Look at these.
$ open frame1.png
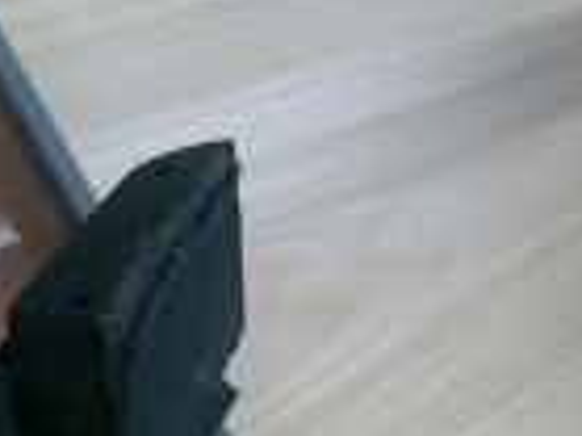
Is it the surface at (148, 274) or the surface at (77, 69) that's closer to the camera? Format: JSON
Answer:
{"value": "surface at (148, 274)"}
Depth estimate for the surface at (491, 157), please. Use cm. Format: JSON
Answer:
{"value_cm": 32.1}
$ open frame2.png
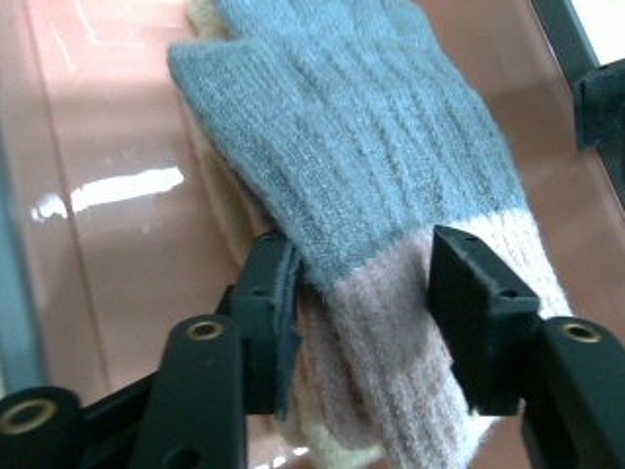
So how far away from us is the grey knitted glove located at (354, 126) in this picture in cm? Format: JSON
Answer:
{"value_cm": 10.5}
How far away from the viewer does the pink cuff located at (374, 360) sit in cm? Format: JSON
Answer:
{"value_cm": 8.7}
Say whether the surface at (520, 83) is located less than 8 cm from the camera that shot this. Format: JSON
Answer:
{"value": false}
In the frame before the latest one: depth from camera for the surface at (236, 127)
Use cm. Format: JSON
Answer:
{"value_cm": 29.5}
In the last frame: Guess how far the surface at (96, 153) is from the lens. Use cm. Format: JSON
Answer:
{"value_cm": 16.3}
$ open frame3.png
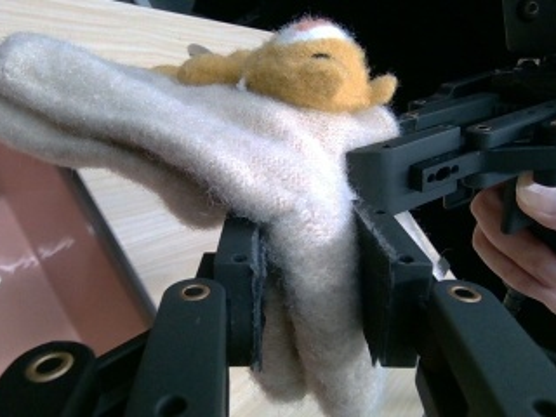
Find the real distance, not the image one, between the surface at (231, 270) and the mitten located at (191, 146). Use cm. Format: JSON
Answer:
{"value_cm": 3.6}
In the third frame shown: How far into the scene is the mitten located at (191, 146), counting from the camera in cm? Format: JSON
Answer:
{"value_cm": 9.3}
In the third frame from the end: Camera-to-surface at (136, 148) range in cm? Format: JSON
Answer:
{"value_cm": 28.1}
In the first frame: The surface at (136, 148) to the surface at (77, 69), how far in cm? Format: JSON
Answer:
{"value_cm": 3.1}
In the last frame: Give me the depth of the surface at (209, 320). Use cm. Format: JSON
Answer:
{"value_cm": 6.1}
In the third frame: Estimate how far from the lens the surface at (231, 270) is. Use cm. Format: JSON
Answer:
{"value_cm": 7.3}
